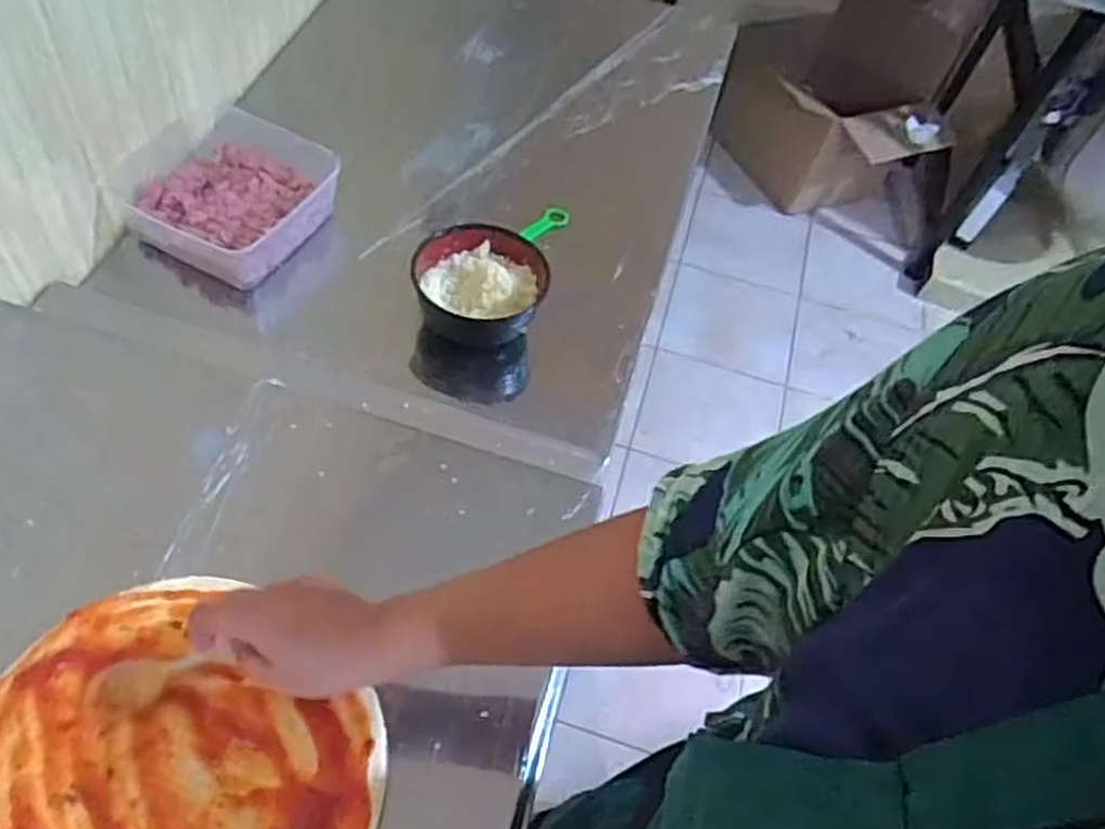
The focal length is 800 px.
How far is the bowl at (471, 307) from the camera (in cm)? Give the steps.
Endpoints: (410, 280), (549, 280)
Physical size ≈ 15.3 cm
Size in pixels = 549 − 410 = 139 px
Distance from the camera = focal length × physical size ÷ size in pixels = 800 × 15.3 ÷ 139 = 88.1 cm
